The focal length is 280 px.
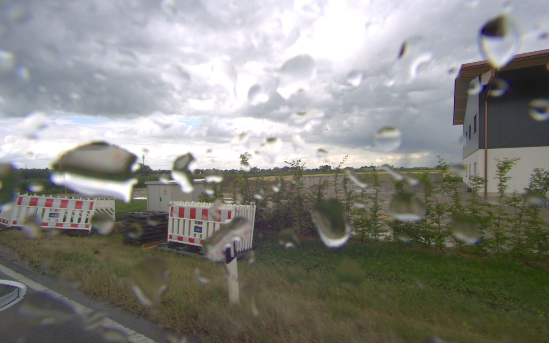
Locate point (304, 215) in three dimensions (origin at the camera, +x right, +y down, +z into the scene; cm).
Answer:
(80, 100, 761)

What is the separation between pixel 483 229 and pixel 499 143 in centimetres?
1655

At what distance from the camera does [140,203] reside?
18.8 meters

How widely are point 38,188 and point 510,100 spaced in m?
48.4

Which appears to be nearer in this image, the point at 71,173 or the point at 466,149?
the point at 71,173

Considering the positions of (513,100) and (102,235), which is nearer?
(102,235)

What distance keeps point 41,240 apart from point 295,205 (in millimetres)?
6381

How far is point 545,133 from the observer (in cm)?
1692

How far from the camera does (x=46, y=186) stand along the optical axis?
35452 mm

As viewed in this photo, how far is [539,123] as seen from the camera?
17083 millimetres

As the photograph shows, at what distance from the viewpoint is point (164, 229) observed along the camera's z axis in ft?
26.0

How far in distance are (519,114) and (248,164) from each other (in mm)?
18759

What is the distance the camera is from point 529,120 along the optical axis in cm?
1732

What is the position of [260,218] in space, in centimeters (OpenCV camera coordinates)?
(-43, 120, 839)

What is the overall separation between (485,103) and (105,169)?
974 inches

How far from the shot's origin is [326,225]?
7.10m

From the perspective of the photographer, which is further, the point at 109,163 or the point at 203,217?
the point at 109,163

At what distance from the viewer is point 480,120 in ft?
61.1

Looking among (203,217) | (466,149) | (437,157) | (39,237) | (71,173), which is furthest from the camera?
(466,149)

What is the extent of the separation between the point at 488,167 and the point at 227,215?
19284 mm

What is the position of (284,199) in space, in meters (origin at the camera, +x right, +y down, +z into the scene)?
(0.26, 0.62, 8.02)

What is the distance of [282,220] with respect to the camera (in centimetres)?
791

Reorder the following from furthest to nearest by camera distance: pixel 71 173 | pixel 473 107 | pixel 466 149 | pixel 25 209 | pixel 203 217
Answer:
pixel 466 149
pixel 473 107
pixel 71 173
pixel 25 209
pixel 203 217
